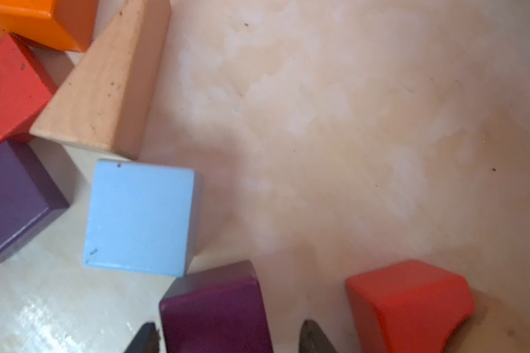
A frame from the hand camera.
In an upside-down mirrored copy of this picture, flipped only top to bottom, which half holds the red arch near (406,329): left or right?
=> right
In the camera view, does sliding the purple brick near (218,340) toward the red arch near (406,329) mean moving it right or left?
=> right
